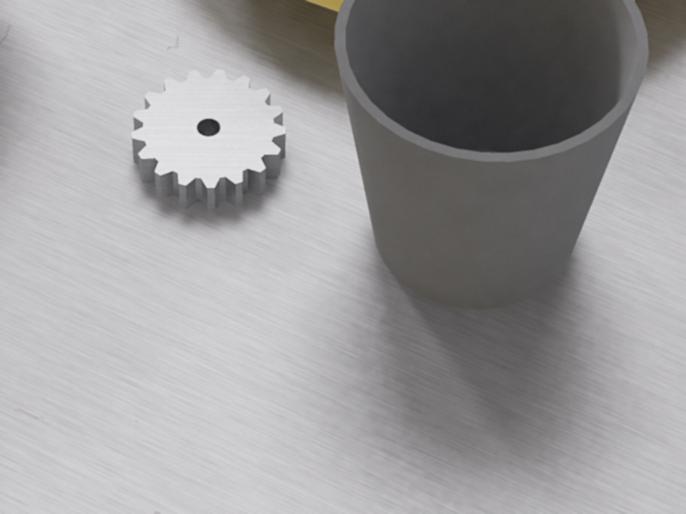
The depth of the spot at (629, 32) is 784 millimeters.
In camera coordinates, the cup seen at (485, 104) has a depth of 844 millimeters.
From where the picture was taken, the spot at (83, 475) is about 787 millimeters away.
